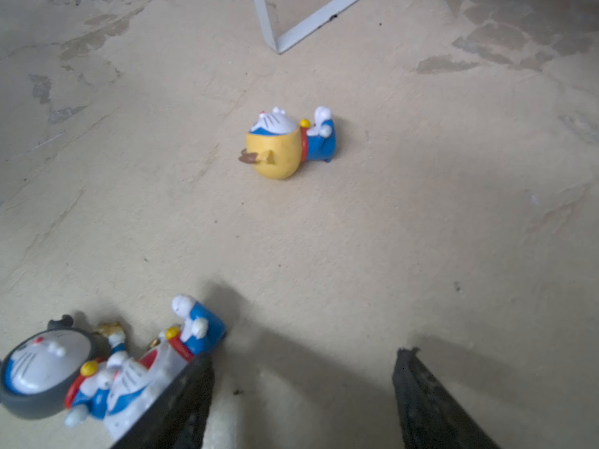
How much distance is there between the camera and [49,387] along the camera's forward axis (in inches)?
3.95

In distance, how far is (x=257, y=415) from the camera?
107mm

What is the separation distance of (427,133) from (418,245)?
58 millimetres

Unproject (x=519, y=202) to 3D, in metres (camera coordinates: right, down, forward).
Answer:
(0.098, -0.009, 0.121)

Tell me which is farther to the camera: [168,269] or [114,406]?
[168,269]

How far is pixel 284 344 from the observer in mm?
115

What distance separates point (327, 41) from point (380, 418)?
0.192m

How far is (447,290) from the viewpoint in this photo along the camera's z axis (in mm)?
112

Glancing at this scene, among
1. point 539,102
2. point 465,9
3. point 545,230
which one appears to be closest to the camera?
point 545,230

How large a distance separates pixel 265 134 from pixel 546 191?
0.415 feet

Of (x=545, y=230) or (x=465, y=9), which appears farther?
(x=465, y=9)

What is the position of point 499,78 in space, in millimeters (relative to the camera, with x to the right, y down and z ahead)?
(109, -75, 146)

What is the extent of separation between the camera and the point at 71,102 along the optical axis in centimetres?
19.1

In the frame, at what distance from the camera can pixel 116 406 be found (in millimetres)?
94

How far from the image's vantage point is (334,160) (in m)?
0.142

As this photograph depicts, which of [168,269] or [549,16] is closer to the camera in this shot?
[168,269]

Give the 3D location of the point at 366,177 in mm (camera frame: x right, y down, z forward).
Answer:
(33, -22, 136)

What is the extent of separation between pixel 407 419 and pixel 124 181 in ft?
0.557

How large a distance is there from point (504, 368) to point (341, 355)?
0.058 metres

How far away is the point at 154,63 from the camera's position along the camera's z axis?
0.636 ft

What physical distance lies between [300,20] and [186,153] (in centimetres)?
11.9

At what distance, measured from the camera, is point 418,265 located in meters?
0.118

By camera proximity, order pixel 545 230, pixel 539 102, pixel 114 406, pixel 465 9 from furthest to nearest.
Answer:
pixel 465 9 > pixel 539 102 > pixel 545 230 > pixel 114 406
